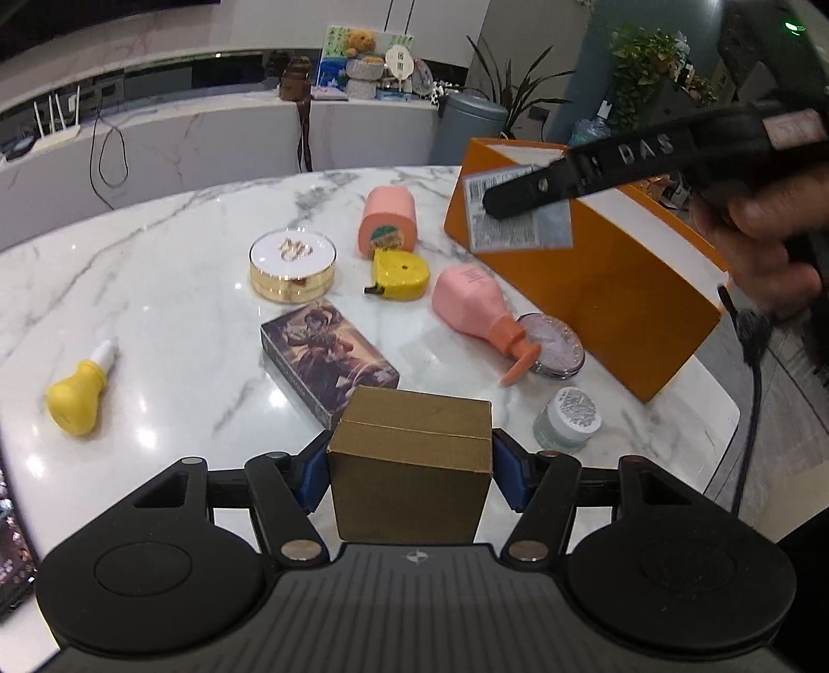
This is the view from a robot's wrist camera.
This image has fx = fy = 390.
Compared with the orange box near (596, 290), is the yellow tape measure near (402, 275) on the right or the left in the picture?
left
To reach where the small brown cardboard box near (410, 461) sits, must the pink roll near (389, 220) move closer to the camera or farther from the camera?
closer
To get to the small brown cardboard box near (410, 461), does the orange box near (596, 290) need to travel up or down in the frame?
down
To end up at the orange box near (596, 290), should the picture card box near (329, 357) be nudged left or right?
right
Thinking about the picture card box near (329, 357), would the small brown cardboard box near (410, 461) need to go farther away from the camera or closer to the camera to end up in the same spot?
farther
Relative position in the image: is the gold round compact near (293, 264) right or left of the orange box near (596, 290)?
left
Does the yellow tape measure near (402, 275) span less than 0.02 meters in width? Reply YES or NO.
NO
